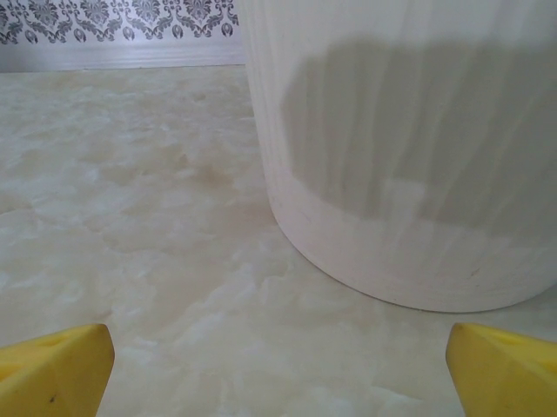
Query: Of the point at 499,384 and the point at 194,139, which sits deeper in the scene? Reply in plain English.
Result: My answer is the point at 194,139.
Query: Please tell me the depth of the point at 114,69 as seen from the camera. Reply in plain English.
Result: Roughly 43.5 cm.
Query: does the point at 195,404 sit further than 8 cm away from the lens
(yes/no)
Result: Yes.
